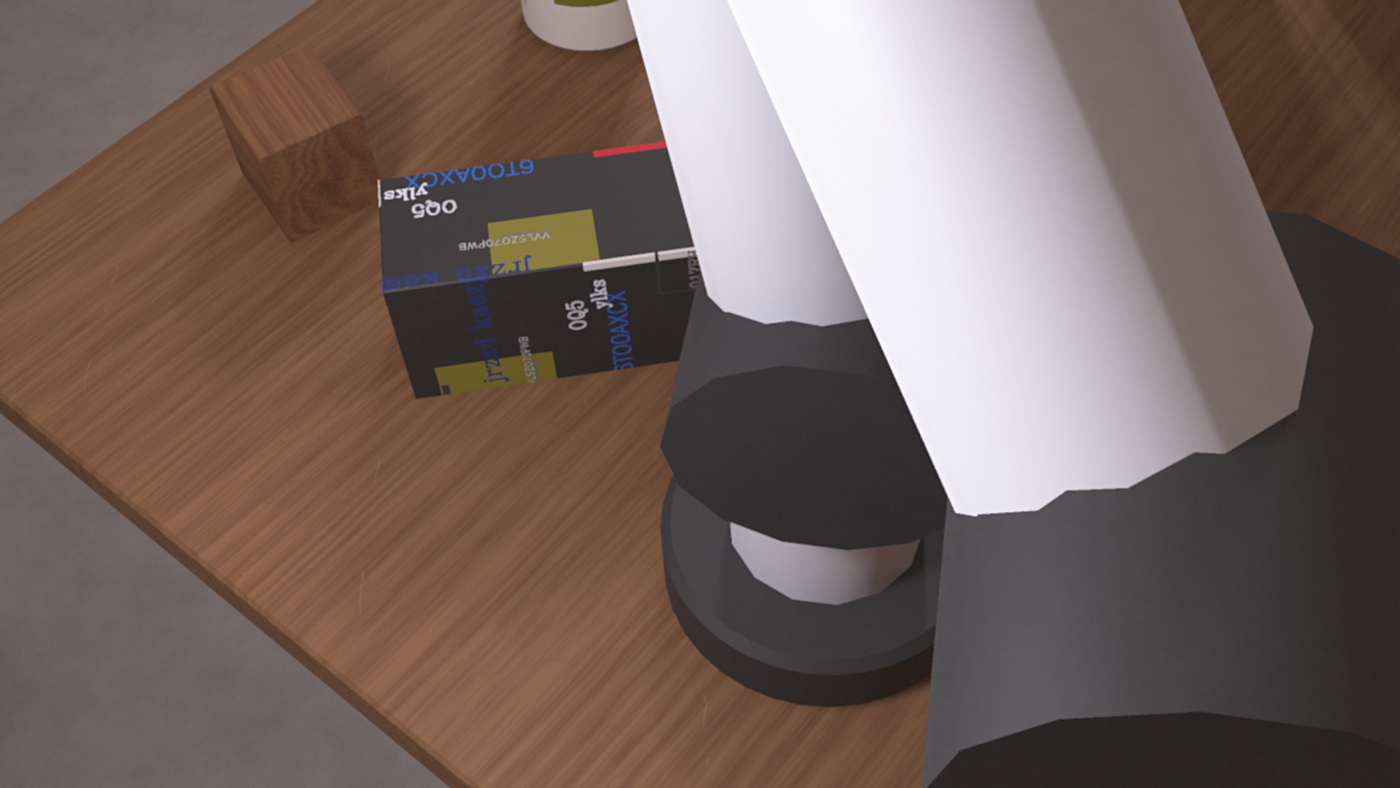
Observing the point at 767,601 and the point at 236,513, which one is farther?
the point at 236,513

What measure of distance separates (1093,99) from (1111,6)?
1.6cm

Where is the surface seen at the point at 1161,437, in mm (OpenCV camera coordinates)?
(77, 7, 248)

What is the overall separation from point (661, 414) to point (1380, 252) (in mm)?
390

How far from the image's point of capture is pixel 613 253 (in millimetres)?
599

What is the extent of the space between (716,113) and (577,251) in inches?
9.67

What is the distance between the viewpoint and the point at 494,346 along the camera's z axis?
0.629 m

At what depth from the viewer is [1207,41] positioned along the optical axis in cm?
77.1

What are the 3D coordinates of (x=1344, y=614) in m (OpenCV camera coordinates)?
(0.099, 0.034, 0.229)

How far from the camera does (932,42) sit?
0.793 ft

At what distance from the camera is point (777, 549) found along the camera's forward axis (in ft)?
1.724

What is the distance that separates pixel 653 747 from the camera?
21.70 inches

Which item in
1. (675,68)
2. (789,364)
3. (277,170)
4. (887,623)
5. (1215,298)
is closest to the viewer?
(1215,298)

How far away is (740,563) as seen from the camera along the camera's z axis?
556 millimetres

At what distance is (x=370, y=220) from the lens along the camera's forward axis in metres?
0.714

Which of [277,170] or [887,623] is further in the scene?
[277,170]

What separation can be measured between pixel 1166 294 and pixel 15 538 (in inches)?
57.99
